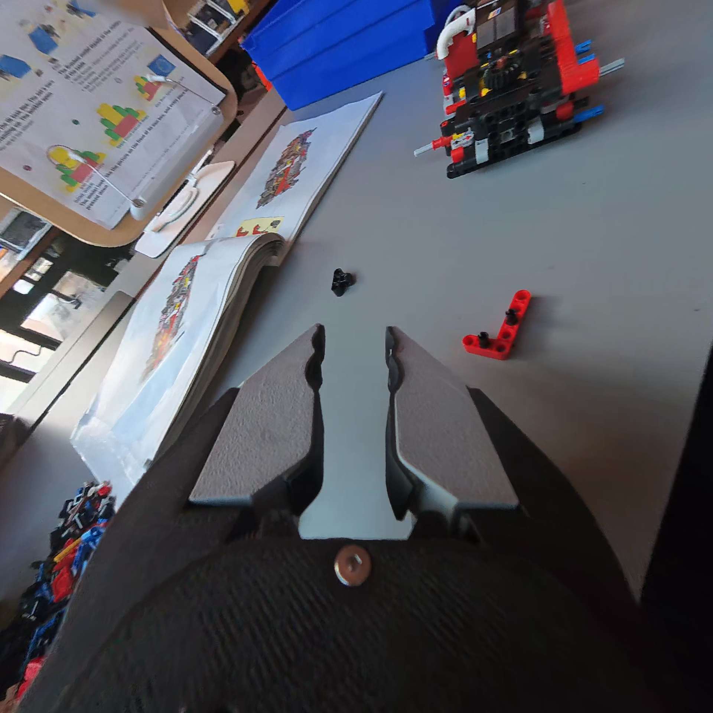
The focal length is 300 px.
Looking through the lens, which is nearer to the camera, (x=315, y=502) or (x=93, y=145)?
(x=315, y=502)

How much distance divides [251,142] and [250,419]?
0.64m

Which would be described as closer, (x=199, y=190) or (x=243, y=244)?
(x=243, y=244)

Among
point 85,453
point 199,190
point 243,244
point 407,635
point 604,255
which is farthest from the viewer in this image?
point 199,190

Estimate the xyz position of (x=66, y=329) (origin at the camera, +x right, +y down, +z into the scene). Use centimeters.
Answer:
(-286.5, -26.2, 295.3)

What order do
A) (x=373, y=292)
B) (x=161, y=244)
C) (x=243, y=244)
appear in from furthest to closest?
(x=161, y=244)
(x=243, y=244)
(x=373, y=292)

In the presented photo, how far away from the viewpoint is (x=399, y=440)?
7.7cm

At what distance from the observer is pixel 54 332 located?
2996mm

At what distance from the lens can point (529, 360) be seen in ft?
0.49

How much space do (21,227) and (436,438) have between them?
1864mm

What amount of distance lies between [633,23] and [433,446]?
35.7 cm

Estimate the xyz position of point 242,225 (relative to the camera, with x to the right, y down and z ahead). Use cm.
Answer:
(-14.3, -16.4, 37.7)

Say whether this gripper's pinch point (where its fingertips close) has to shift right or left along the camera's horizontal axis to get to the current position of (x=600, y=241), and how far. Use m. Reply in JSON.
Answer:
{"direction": "right", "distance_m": 0.130}

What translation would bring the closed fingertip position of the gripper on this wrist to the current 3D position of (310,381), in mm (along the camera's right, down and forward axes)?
(-15, 24, -52)

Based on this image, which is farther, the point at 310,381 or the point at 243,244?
the point at 243,244

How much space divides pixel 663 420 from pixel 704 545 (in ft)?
0.14

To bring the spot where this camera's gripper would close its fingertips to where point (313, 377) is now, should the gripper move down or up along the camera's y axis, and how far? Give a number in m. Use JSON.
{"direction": "down", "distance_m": 0.023}

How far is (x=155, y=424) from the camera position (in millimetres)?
245

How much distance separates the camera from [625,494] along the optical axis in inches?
4.36

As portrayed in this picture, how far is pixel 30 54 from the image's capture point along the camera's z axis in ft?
1.22

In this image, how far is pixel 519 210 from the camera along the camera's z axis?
193 millimetres

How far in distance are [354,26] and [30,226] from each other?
1.57 m

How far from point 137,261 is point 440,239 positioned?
22.41 inches

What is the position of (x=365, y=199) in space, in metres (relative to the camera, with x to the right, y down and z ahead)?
(0.009, -0.149, 0.284)

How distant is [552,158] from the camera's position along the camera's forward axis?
0.20 meters

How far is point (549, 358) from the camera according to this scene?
14.5 centimetres

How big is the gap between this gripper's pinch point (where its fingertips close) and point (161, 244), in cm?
52.3
